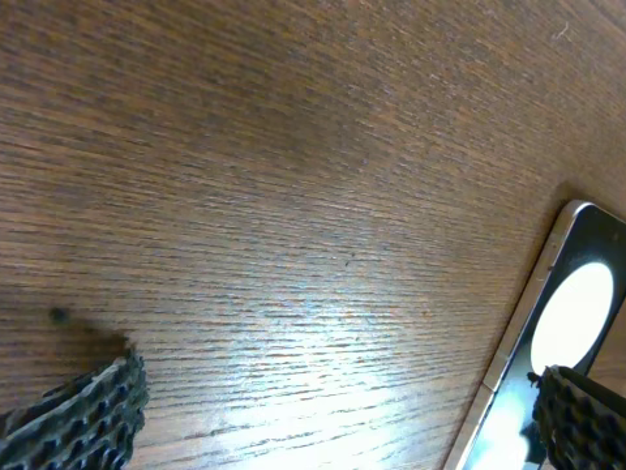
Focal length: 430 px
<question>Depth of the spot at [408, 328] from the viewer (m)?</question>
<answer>Its depth is about 0.138 meters.</answer>
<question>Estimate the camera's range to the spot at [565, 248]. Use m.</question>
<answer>The camera is 0.152 meters from the spot at [565, 248].</answer>
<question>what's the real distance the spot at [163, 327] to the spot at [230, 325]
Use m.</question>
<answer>Close to 0.016 meters.</answer>
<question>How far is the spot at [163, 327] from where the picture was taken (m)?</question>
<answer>Roughly 0.101 meters from the viewpoint.</answer>
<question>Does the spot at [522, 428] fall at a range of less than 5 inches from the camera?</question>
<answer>no</answer>
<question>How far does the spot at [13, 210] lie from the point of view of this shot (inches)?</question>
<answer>3.2 inches from the camera.</answer>
